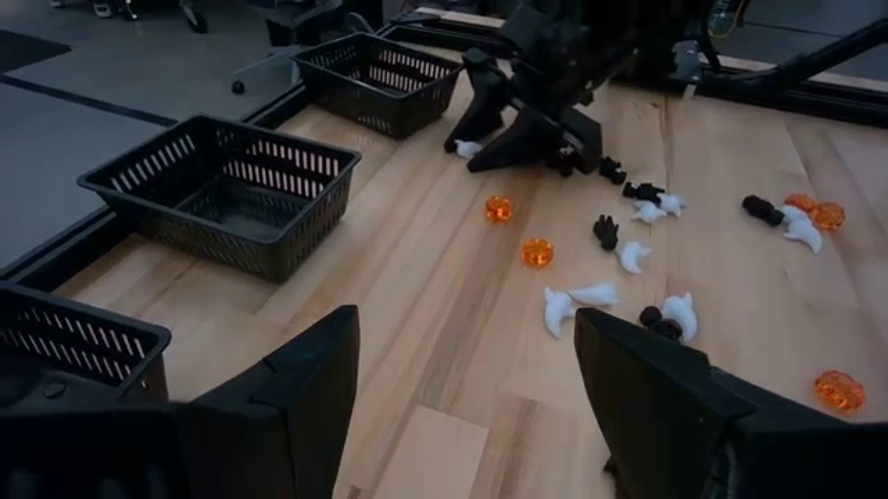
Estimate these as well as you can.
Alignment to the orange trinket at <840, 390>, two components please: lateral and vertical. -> right: 22.0 centimeters, down: 10.9 centimeters
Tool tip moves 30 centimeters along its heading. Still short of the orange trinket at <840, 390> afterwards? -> nope
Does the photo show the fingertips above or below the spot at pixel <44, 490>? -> above
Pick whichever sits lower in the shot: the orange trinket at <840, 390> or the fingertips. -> the orange trinket at <840, 390>
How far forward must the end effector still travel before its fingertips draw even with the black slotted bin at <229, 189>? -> 27.8 centimeters
